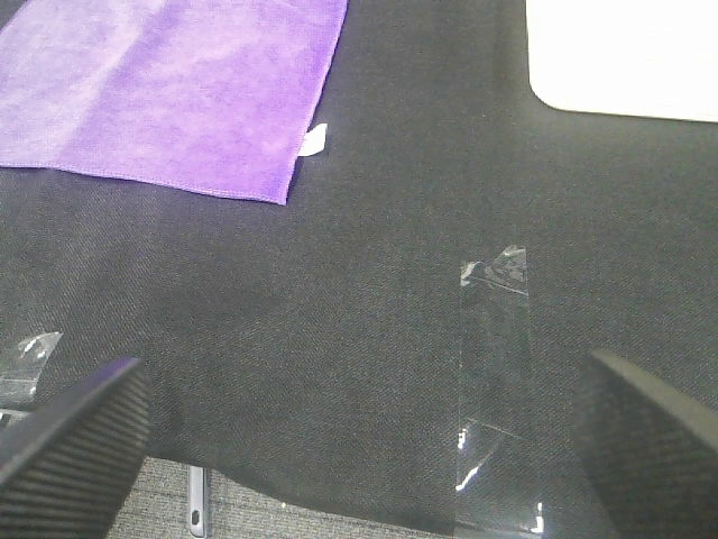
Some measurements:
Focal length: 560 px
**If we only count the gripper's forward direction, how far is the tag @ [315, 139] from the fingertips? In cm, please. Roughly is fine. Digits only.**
37

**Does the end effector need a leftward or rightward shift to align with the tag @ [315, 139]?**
left

